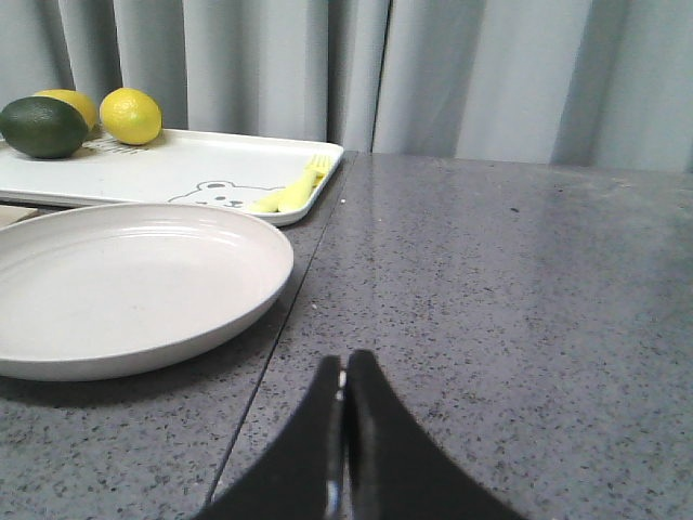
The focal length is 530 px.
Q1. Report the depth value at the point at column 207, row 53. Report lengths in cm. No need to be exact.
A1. 68 centimetres.

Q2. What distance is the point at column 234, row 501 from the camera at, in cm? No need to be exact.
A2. 6 centimetres.

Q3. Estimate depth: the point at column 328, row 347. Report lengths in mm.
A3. 285 millimetres.

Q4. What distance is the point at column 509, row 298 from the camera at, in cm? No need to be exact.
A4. 34 centimetres.

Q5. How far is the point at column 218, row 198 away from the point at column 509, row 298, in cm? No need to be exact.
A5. 28 centimetres.

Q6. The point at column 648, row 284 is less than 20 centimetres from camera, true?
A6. No.

